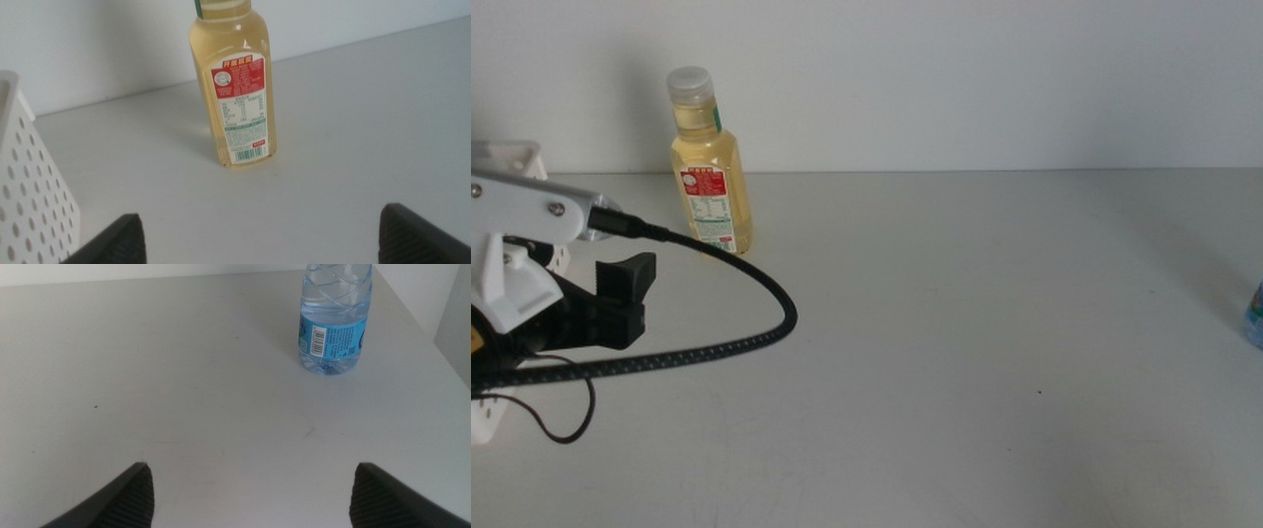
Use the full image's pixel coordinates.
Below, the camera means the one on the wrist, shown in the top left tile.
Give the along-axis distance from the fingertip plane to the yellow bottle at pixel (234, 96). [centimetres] Approx. 19.2 cm.
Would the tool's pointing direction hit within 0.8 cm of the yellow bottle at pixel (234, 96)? no
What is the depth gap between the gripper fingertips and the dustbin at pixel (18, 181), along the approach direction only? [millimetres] Roughly 110 mm ahead of the tips.
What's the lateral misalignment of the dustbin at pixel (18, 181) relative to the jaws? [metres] My estimate is 0.146 m to the left.
